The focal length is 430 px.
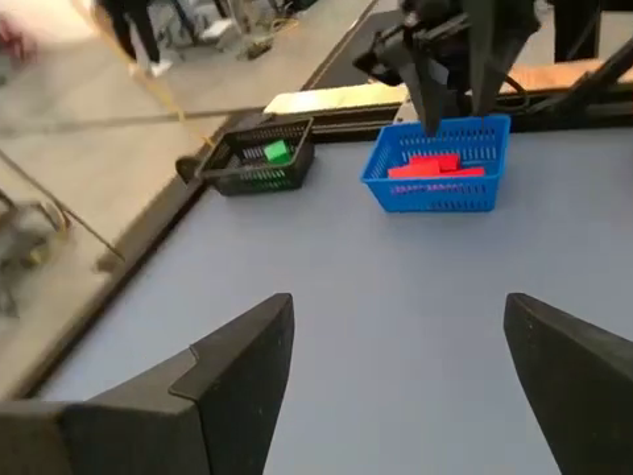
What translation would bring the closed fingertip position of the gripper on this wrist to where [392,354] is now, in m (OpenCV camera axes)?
(0.045, 0.082, 0.259)

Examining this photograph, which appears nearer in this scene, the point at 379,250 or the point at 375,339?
the point at 375,339

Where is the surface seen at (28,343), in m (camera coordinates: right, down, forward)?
(-1.271, 0.473, 2.017)

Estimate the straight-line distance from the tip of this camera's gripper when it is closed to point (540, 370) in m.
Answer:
0.035

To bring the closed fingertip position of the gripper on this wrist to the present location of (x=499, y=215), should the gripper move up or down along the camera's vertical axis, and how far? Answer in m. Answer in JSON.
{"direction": "up", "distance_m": 0.043}

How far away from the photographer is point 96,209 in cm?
275.4

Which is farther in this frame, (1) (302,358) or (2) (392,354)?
(1) (302,358)

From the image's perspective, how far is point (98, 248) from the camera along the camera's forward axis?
2409 millimetres

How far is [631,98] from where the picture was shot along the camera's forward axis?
473 mm

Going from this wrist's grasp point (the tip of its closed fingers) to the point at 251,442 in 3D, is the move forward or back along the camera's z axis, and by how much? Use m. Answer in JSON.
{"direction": "back", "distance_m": 0.028}

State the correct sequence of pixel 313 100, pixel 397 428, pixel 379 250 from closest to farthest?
pixel 397 428 < pixel 379 250 < pixel 313 100

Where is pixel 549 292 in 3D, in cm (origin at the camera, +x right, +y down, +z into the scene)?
(20.3, 4.8, 35.3)

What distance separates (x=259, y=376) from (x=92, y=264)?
2.509 metres

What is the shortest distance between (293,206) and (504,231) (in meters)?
0.273

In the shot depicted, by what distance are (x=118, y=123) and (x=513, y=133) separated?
387.3 cm

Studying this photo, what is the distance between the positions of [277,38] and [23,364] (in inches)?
130.92

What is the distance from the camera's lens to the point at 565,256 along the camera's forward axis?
14.67 inches

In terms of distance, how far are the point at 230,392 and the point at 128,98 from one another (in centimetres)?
467.1

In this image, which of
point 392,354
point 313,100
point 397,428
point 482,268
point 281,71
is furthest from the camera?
point 281,71

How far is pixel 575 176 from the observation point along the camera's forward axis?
438mm

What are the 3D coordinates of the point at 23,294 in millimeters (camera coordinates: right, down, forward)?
(-1487, 294, 2323)

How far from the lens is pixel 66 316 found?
6.793 ft

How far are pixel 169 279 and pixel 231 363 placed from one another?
0.515m

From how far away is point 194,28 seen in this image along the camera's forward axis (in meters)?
4.603

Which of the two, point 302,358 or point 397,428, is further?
point 302,358

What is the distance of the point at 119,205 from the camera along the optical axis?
2698 mm

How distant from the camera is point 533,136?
0.509m
